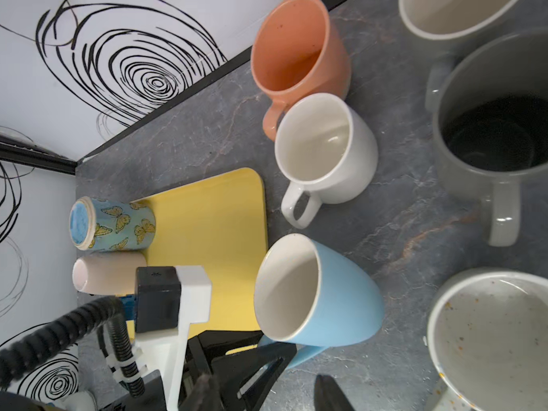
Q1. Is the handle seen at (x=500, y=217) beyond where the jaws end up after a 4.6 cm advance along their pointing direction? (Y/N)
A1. Y

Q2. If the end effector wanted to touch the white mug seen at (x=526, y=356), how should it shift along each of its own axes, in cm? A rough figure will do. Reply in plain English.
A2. Measured from the fingertips in gripper coordinates, the white mug seen at (x=526, y=356) lies 22 cm right, 10 cm down and 9 cm forward.

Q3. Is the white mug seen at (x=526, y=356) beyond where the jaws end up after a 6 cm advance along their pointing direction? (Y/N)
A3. Y

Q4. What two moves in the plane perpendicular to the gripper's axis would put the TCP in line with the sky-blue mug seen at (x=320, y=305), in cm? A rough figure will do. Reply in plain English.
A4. The alignment correction needed for the sky-blue mug seen at (x=320, y=305) in the tool frame is 4 cm right and 3 cm down.

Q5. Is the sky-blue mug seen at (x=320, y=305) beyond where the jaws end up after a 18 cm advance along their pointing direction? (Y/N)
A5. N

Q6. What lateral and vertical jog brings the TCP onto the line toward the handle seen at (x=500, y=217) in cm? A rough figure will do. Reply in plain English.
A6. To aim the arm at the handle seen at (x=500, y=217), jog it 15 cm right and 2 cm up.

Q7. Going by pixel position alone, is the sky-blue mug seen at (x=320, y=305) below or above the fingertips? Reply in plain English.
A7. The sky-blue mug seen at (x=320, y=305) appears above the fingertips in the picture.

